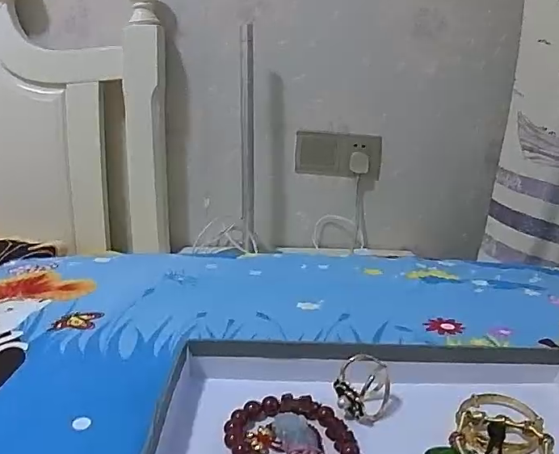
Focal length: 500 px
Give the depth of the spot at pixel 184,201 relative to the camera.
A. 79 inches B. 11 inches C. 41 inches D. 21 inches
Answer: C
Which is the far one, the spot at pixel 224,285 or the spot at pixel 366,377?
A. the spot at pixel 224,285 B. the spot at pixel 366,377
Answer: A
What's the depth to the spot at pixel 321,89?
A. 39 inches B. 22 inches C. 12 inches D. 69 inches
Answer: A
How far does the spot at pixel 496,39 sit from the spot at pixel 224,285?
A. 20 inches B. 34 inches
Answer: B
